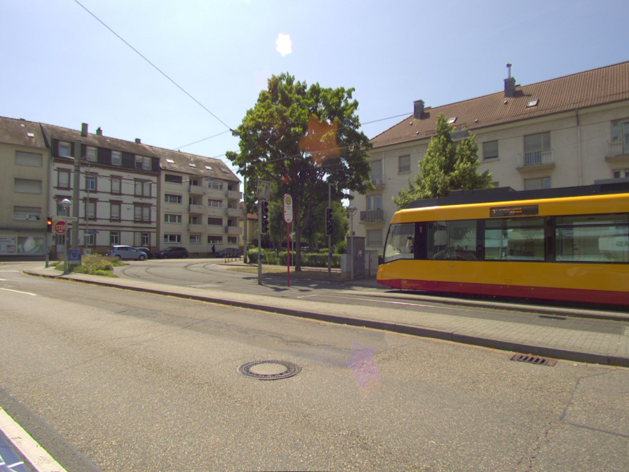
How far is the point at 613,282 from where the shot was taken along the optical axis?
10.1 meters

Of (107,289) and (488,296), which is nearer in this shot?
(488,296)

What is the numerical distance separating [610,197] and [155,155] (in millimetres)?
53863

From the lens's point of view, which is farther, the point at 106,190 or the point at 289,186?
the point at 106,190

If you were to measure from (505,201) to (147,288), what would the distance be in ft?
37.3

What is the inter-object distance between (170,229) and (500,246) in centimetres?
4834

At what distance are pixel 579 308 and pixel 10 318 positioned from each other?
500 inches

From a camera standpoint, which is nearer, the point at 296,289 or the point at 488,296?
the point at 488,296

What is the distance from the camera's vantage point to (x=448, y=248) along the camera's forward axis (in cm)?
1502

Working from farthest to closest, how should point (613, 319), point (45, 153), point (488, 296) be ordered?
1. point (45, 153)
2. point (488, 296)
3. point (613, 319)

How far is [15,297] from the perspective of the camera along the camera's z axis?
10805 mm

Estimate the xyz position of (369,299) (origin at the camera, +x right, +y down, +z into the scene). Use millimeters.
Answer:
(1666, 1893, 12153)

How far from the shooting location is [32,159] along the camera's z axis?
1668 inches

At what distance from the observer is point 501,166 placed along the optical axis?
27713 mm

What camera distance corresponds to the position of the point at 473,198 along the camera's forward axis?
12458mm

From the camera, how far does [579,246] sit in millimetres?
10641

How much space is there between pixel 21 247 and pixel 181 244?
62.5 ft

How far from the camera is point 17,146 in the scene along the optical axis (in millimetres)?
41105

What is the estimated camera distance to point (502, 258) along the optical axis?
1174 centimetres

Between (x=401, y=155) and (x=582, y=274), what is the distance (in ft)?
75.4

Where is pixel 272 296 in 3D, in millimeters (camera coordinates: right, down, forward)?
(-1381, 1901, 12680)

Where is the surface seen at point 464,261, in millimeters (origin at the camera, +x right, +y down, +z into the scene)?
(4590, 760, 12329)

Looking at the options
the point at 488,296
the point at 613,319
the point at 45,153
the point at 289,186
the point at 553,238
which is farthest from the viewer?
the point at 45,153
